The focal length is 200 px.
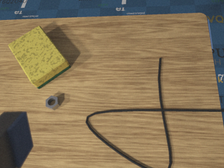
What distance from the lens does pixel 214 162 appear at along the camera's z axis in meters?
0.254

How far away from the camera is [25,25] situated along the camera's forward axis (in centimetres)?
41.5

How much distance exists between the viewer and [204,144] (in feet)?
0.872

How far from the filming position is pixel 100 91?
0.324m

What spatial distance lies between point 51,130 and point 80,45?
15.8cm

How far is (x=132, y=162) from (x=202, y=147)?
0.096 m

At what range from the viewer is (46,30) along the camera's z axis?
0.400 meters

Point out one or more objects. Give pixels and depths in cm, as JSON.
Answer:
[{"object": "nut", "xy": [50, 100], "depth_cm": 32.5}, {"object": "sponge", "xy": [39, 57], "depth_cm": 34.1}]

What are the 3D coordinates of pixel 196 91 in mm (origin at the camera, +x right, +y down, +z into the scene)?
(128, 11, 299)

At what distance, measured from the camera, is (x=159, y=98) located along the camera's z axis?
301mm

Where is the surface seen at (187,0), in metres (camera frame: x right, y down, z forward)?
(0.144, -0.161, 0.381)

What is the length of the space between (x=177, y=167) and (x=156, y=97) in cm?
10.1

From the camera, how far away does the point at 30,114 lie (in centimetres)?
32.6

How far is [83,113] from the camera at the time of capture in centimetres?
31.2
